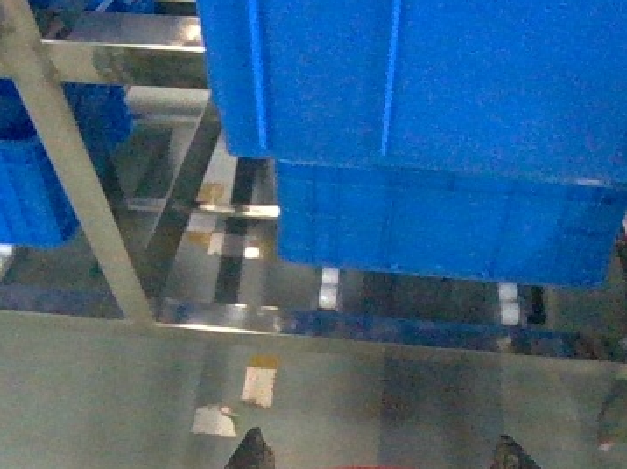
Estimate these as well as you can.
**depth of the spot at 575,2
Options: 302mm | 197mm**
302mm

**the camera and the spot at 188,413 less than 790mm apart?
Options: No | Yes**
No

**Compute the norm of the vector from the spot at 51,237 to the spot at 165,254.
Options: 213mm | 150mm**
150mm

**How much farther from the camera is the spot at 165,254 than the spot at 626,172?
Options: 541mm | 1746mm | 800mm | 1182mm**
541mm

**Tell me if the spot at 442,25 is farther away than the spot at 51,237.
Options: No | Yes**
No

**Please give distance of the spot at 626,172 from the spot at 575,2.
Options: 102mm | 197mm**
102mm

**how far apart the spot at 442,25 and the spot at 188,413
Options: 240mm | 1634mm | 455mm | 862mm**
862mm

